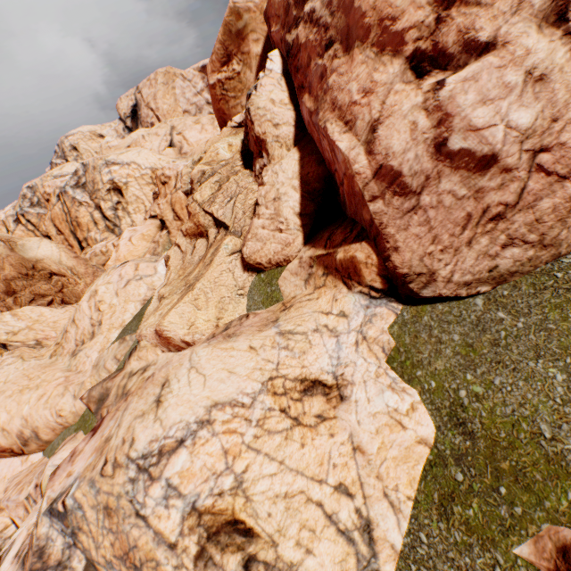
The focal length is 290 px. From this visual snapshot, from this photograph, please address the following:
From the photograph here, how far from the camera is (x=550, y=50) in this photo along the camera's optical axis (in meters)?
2.95

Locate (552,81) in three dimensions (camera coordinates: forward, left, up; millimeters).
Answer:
(2988, -2797, 2134)

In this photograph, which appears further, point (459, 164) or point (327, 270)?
point (327, 270)

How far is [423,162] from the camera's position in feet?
11.9

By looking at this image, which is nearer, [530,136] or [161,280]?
[530,136]

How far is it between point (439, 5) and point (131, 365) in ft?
30.2

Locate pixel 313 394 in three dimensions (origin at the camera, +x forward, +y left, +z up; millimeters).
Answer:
(4102, -404, -1570)

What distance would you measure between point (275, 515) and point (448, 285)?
3531mm

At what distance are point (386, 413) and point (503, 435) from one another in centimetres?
121

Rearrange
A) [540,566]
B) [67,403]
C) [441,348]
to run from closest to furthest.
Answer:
[540,566] < [441,348] < [67,403]

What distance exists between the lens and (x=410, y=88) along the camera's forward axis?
3.67 metres

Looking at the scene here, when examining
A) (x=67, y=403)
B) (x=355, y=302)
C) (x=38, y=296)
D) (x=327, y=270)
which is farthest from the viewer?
(x=38, y=296)

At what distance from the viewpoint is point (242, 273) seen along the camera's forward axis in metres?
6.63

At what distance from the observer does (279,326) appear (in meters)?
4.68

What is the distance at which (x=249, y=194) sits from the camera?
721 centimetres

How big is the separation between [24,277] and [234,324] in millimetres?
21720

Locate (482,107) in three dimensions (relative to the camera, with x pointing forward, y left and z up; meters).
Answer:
(3.18, -2.19, 1.98)

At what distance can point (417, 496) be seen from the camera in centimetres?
341

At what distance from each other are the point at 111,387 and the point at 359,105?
818cm

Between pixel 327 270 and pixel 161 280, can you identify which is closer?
pixel 327 270

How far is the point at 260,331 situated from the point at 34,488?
8.49 metres

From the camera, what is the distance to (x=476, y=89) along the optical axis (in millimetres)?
3168

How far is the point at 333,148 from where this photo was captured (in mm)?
4590
